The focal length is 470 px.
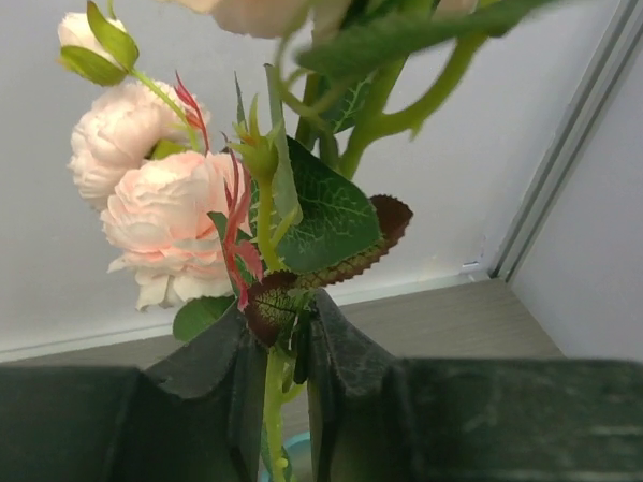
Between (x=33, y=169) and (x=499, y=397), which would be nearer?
(x=499, y=397)

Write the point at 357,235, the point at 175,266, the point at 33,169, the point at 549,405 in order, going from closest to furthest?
the point at 549,405 → the point at 357,235 → the point at 175,266 → the point at 33,169

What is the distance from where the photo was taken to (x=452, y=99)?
52.5 centimetres

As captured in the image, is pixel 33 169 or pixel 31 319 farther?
pixel 31 319

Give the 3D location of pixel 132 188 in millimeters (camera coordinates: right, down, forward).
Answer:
(-75, -21, 179)

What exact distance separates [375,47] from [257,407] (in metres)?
0.080

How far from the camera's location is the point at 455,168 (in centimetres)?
59.6

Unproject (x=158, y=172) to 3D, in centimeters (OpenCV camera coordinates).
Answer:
(-6.6, -2.8, 18.2)

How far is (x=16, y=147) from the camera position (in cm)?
40.5

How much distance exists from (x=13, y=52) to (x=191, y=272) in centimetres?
30.8

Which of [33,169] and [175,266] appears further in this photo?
[33,169]

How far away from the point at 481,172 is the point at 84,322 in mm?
542

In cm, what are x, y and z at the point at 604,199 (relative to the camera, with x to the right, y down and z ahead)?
(34.5, -5.1, 58.6)

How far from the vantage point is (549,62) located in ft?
1.754

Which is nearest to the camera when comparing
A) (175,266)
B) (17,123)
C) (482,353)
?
(175,266)

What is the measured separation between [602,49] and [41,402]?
0.647 metres

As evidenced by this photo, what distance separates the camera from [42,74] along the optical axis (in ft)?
1.231

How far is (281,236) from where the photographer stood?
0.116 meters

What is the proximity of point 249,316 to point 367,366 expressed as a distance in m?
0.041

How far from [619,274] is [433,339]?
9.30 inches

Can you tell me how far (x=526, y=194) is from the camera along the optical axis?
2.199 feet

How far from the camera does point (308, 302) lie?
0.127 m

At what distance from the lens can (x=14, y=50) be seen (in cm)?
35.8
